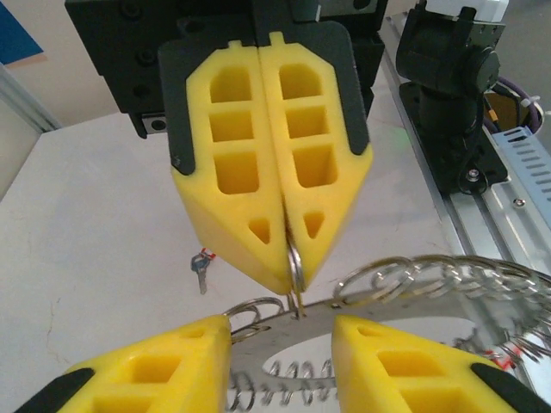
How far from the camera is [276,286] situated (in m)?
0.087

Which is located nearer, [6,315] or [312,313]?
[312,313]

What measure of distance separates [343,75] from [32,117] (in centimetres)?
88.4

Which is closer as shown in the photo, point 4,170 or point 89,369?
point 89,369

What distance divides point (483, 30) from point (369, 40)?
9.55 inches

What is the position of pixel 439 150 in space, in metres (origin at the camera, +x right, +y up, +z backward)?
(0.190, 0.065, -0.391)

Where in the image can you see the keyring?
[267, 334]

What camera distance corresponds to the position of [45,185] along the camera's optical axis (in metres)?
0.614

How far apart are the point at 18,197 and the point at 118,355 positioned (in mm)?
704

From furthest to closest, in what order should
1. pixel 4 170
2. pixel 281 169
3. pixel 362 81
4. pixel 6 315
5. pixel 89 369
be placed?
pixel 4 170 > pixel 6 315 > pixel 362 81 > pixel 281 169 > pixel 89 369

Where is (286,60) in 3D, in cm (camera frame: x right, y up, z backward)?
(0.3, 3.9, -9.1)

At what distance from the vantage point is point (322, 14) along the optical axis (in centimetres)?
11.7

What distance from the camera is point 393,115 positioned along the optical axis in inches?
18.43

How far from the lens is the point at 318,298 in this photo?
34.3 cm

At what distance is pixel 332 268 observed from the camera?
14.08 inches

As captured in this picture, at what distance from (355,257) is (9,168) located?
727 millimetres

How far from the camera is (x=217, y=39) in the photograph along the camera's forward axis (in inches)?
3.73

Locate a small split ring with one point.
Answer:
(295,258)

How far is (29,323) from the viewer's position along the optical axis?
43.1 centimetres
